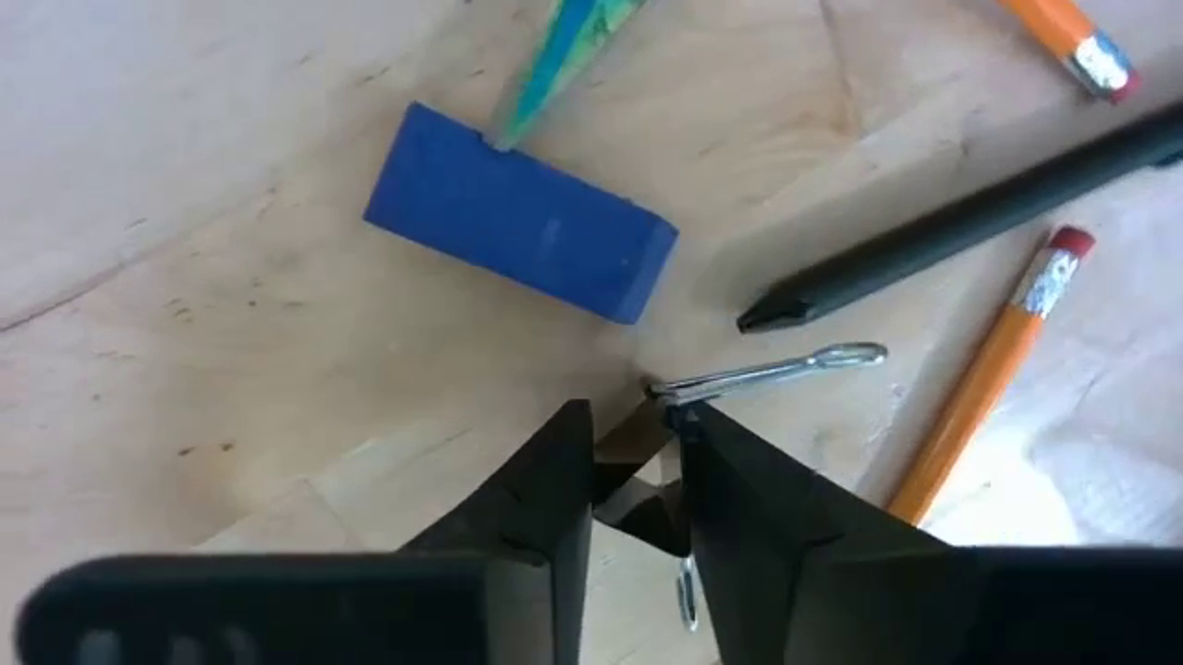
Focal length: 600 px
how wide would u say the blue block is 0.7in
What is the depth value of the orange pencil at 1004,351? 5.1in
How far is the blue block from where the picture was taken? 3.7in
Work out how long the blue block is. 1.9in
